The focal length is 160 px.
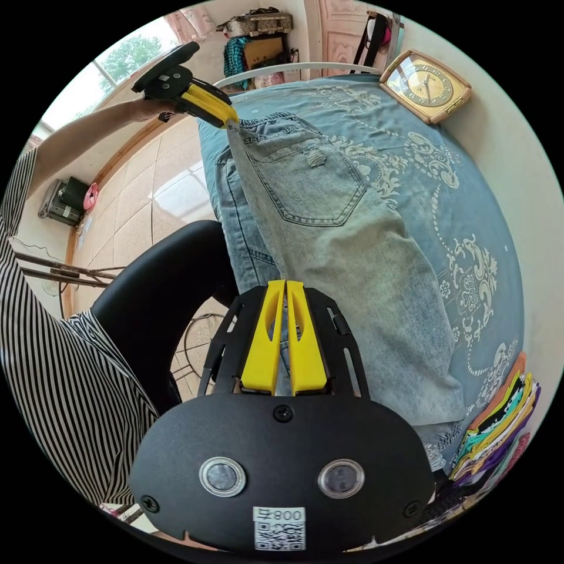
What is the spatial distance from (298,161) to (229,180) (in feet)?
0.533

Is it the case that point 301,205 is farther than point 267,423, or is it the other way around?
point 301,205

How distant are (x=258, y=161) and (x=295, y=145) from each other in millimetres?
106

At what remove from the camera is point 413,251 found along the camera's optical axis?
0.271 meters

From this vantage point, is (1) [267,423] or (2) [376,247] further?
(2) [376,247]

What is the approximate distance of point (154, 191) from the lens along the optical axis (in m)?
1.108

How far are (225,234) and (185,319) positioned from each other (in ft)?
0.667

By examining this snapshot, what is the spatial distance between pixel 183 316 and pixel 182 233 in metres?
0.178

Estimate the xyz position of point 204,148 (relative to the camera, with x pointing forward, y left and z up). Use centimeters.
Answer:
(38.7, 26.3, 45.3)

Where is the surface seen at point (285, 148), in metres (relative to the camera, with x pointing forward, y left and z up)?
(0.315, -0.004, 0.334)

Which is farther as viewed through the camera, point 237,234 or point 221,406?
point 237,234

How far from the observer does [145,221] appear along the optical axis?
1.077 meters

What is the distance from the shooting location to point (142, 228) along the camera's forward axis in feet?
3.520

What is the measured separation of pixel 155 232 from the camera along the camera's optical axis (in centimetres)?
105.8

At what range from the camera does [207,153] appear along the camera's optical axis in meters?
0.380

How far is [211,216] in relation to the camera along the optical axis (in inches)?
39.78

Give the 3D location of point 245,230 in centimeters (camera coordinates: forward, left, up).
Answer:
(31.2, 7.7, 11.2)

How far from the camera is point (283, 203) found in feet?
0.973

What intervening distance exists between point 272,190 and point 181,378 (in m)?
1.268

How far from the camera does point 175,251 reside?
284 mm

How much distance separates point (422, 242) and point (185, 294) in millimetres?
539
